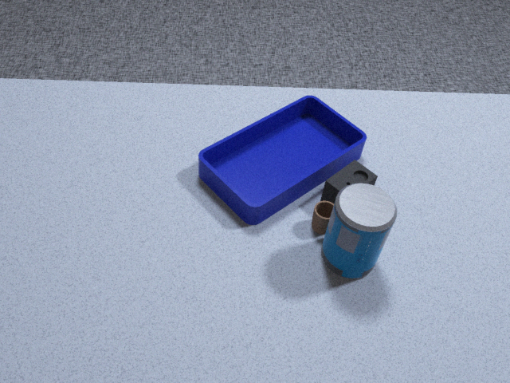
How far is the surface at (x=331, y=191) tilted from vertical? 0°
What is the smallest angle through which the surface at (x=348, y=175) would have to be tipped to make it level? 0°
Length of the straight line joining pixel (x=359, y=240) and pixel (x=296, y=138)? 10.7 inches
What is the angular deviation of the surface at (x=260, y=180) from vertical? 90°
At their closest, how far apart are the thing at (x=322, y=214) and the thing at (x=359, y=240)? 0.2 inches
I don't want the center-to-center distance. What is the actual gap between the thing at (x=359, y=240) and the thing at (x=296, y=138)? 3.0 inches
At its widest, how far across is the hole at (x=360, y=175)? 0.8 inches
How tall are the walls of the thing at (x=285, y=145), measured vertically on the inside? 1.3 inches
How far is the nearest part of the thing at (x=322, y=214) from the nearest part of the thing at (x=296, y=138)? 1.6 inches
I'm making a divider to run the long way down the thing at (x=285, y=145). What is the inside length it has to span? 8.9 inches
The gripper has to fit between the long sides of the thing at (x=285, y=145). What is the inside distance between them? 4.7 inches
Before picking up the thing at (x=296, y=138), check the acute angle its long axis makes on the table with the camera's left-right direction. 41°
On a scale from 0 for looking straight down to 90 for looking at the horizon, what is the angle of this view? 41°
